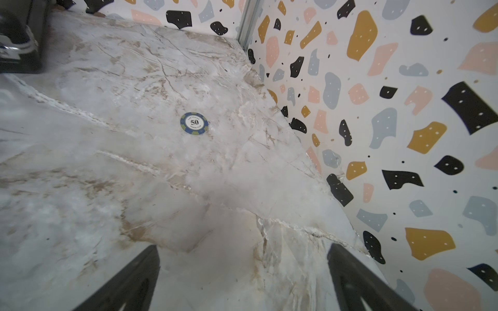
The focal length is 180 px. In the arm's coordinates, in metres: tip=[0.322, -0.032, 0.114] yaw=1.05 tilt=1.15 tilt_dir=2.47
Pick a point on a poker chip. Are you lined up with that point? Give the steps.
Poker chip: pixel (194, 123)
Going straight down, the gripper lands at: (213, 275)
Offset right in the image ≈ -0.051 m
Offset up in the image ≈ 0.176 m
Image right, in the arm's axes = (cos(yaw), sin(yaw)) = (cos(1.05), sin(1.05)) = (0.498, 0.867)
Image up, in the arm's axes = (-sin(yaw), cos(yaw)) = (-0.867, 0.498)
Move = offset right * image right + offset up * image up = -0.051 * (0.498, 0.867) + 0.176 * (-0.867, 0.498) = (-0.178, 0.043) m
Target = tip + move = (0.322, -0.032) + (-0.178, 0.043) = (0.144, 0.011) m
Length of the move = sqrt((-0.178)^2 + 0.043^2) = 0.183 m
Lined up (within 0.02 m)? 0.183 >= 0.02, so no
